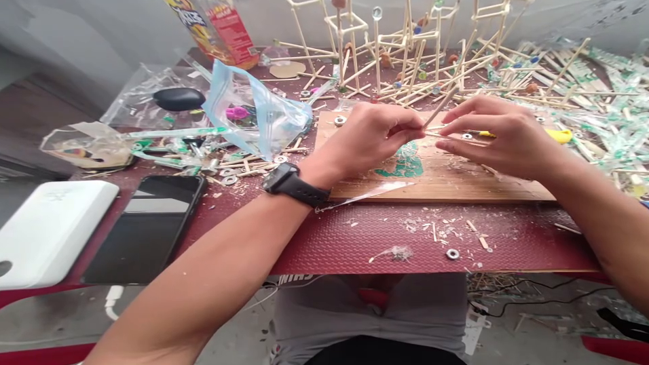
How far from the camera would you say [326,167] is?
0.213 metres

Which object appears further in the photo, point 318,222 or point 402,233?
point 318,222

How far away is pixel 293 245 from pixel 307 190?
0.329 feet

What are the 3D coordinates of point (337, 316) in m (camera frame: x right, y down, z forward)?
(0.027, 0.394, 0.454)

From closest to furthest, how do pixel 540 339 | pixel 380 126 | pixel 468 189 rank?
pixel 380 126, pixel 468 189, pixel 540 339

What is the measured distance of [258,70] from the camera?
0.483 meters

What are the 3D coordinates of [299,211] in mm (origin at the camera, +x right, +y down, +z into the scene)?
(-23, 39, 221)

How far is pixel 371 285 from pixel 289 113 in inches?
28.67

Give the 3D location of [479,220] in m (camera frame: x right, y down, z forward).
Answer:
(0.188, 0.060, 0.225)

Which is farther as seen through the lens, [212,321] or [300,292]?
[300,292]

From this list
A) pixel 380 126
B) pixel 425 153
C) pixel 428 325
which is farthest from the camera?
pixel 428 325

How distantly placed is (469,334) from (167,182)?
47.94 inches

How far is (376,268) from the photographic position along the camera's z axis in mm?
217

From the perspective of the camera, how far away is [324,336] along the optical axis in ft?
1.352

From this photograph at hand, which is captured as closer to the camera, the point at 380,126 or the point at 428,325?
the point at 380,126

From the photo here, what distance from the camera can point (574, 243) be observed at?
185 mm

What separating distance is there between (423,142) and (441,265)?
0.215 metres

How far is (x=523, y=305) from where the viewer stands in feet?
2.494

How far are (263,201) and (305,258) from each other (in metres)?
0.097

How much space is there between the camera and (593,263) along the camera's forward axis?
17.2 centimetres

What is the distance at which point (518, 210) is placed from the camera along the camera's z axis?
0.222m

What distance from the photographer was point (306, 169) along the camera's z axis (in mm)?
220

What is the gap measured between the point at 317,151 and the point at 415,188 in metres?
0.127
